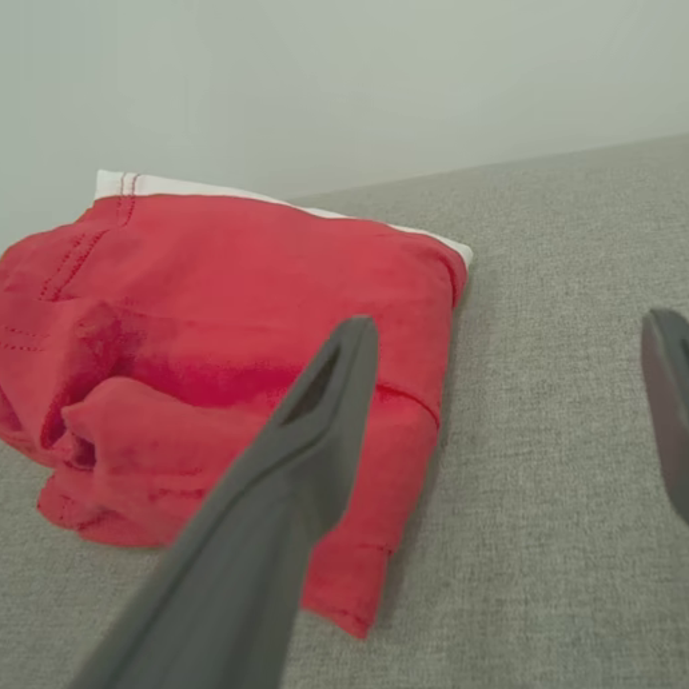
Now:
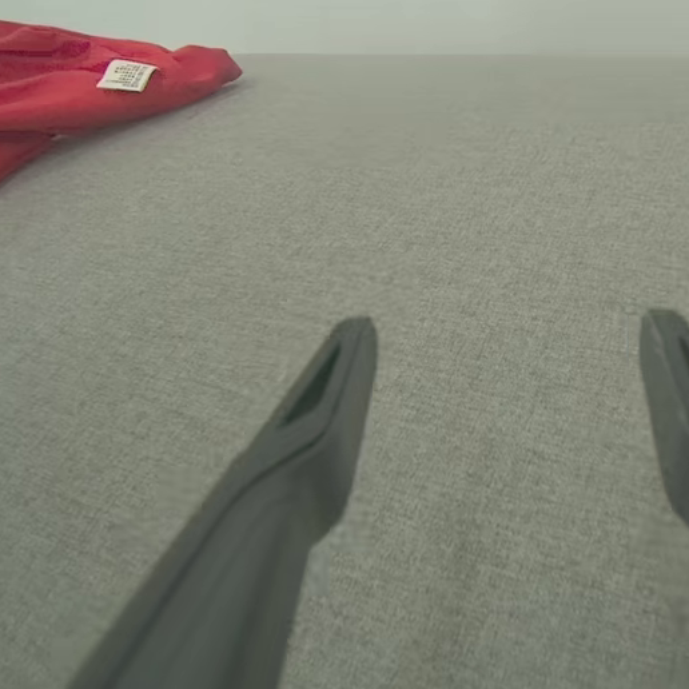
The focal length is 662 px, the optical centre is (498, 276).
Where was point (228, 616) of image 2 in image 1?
on the gripper
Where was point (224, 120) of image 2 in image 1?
out of view
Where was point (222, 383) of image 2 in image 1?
out of view
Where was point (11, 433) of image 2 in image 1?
out of view
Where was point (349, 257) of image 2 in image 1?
out of view
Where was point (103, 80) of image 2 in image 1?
out of view
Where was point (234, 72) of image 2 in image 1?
out of view
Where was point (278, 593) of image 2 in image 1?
on the gripper
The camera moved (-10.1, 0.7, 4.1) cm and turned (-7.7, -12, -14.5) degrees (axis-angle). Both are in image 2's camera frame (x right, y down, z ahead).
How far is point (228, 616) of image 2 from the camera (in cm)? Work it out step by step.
Same point in image 1: it moves with the camera, so can't triangulate
Depth ≈ 6.4 cm
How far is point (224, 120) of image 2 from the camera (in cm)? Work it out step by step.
Same point in image 1: out of view, so can't triangulate
Depth ≈ 38.9 cm
